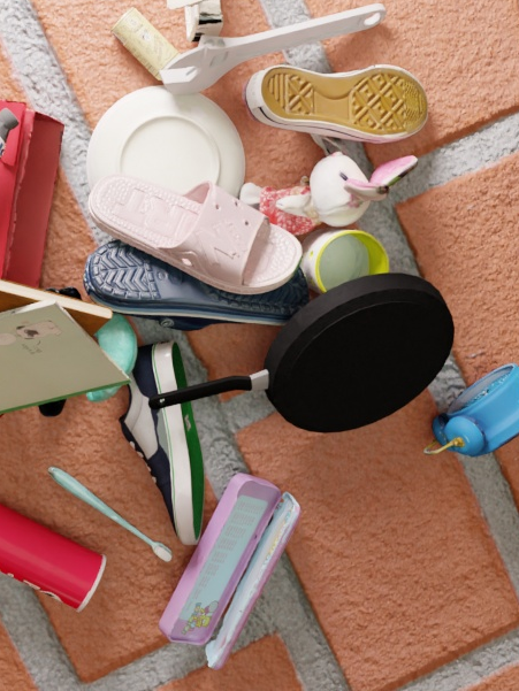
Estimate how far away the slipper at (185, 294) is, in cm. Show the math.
Edge pixels: (84, 269), (305, 304)
Actual size across the view: about 25.1 cm
Size in pixels = sqrt((305 - 84)^2 + (304 - 269)^2) = 224 px
Focal length: about 1060 px
Distance from the camera = focal length * actual size / size in pixels = 1060 * 25.1 / 224 = 118.8 cm
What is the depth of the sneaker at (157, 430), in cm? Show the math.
Edge pixels: (143, 345), (186, 546)
Actual size across the view: about 23.4 cm
Size in pixels = sqrt((186 - 143)^2 + (546 - 345)^2) = 206 px
Distance from the camera = focal length * actual size / size in pixels = 1060 * 23.4 / 206 = 120.4 cm
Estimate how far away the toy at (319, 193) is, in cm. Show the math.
Edge pixels: (262, 213), (418, 158)
Actual size across the view: about 18.3 cm
Size in pixels = sqrt((418 - 262)^2 + (213 - 158)^2) = 165 px
Distance from the camera = focal length * actual size / size in pixels = 1060 * 18.3 / 165 = 117.6 cm
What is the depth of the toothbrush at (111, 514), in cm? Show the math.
Edge pixels: (48, 467), (172, 559)
Actual size across the view: about 17.9 cm
Size in pixels = sqrt((172 - 48)^2 + (559 - 467)^2) = 154 px
Distance from the camera = focal length * actual size / size in pixels = 1060 * 17.9 / 154 = 123.2 cm
